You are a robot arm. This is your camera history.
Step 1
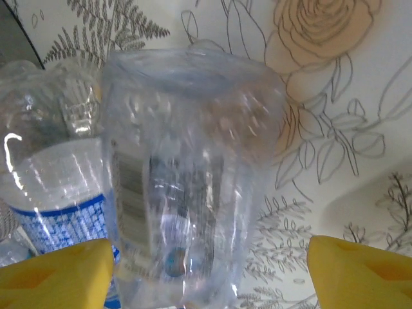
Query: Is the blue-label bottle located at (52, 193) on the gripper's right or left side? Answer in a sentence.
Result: Relative to the end effector, the blue-label bottle located at (52, 193) falls on the left.
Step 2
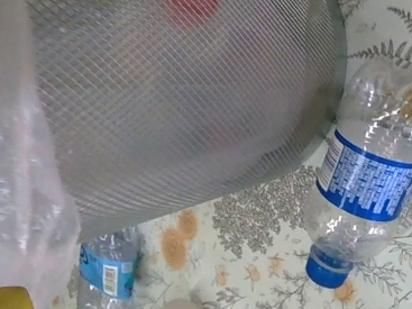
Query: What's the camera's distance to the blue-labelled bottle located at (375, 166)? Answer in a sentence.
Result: The distance from the camera to the blue-labelled bottle located at (375, 166) is 25.1 cm.
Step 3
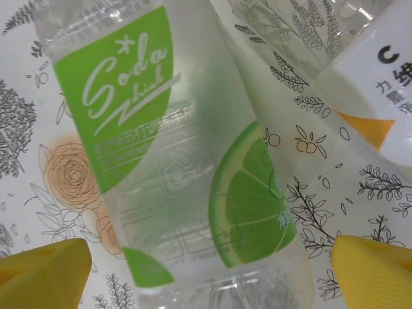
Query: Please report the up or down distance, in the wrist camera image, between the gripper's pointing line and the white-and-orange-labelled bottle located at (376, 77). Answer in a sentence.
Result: The up/down move of the end effector in its own frame that lines it up with the white-and-orange-labelled bottle located at (376, 77) is 6.3 cm up.
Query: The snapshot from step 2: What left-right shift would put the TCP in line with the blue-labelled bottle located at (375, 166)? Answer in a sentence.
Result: The left/right gap between the gripper fingers and the blue-labelled bottle located at (375, 166) measures 7.6 cm right.
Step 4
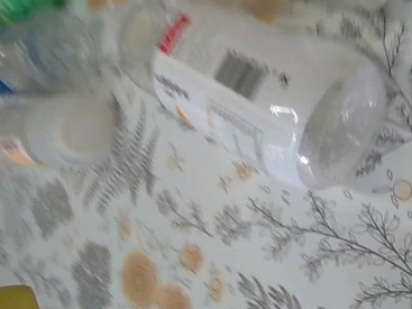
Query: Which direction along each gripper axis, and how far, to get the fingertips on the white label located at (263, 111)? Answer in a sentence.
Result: To land the fingertips on the white label located at (263, 111), translate the gripper 0.8 cm right, 0.6 cm up and 9.6 cm forward.
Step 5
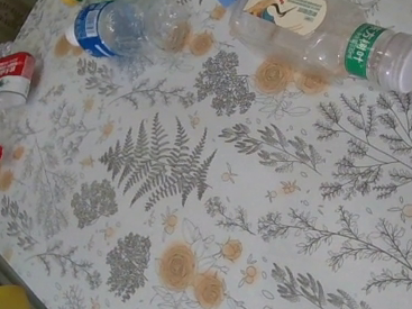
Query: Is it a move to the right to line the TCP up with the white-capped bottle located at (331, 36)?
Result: yes
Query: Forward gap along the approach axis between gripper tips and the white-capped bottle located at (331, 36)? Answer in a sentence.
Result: Moving straight along its axis, the tool tip reaches the level of the white-capped bottle located at (331, 36) after 25.5 cm.
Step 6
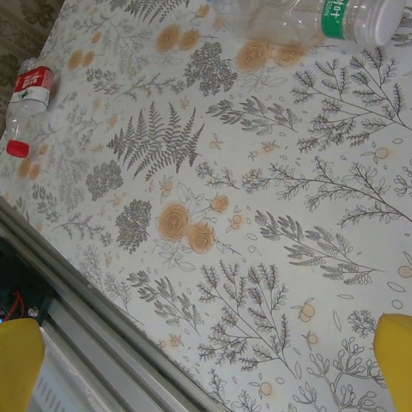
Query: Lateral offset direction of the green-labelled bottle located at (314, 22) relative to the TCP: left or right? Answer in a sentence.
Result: The side of the gripper that the green-labelled bottle located at (314, 22) is on is the right.
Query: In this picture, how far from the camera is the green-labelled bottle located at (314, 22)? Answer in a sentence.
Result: The distance from the camera to the green-labelled bottle located at (314, 22) is 27.3 cm.
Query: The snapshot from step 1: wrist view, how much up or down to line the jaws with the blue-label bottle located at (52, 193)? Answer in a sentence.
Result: Measured in the wrist cam image, the blue-label bottle located at (52, 193)'s vertical distance from the end effector's aim line is 1.8 cm up.
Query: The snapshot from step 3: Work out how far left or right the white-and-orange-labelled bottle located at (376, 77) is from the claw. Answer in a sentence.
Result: The side offset from the fingertips to the white-and-orange-labelled bottle located at (376, 77) works out to 4.0 cm right.
